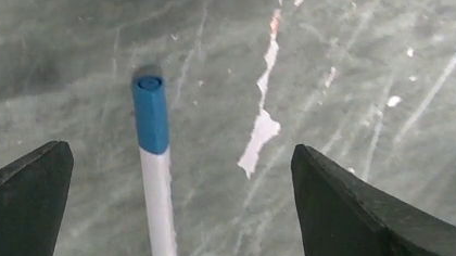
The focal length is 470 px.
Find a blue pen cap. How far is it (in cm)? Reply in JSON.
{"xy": [148, 88], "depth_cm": 17.7}
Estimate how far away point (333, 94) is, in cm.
23.0
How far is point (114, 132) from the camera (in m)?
0.189
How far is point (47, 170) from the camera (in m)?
0.128
